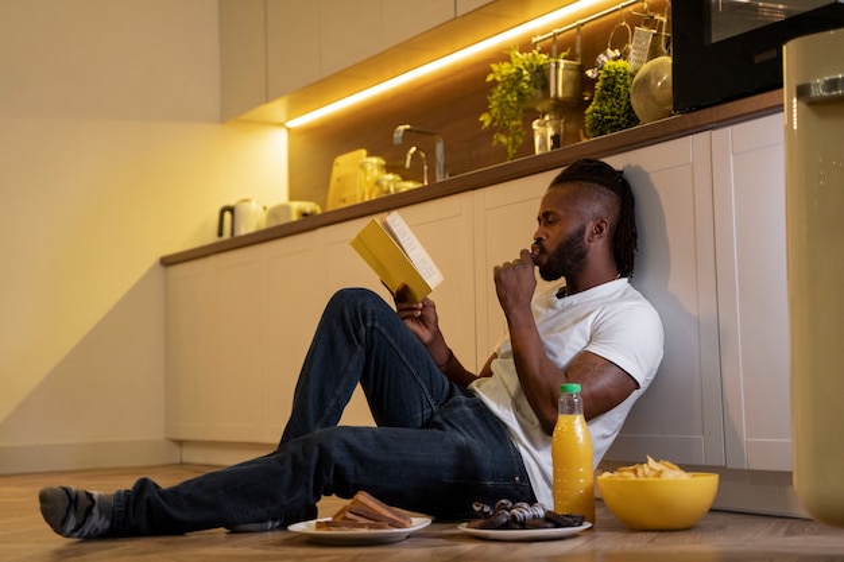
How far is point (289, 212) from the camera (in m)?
5.316
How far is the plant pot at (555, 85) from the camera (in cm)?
389.8
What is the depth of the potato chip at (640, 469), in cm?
236.9
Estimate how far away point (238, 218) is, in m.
5.531
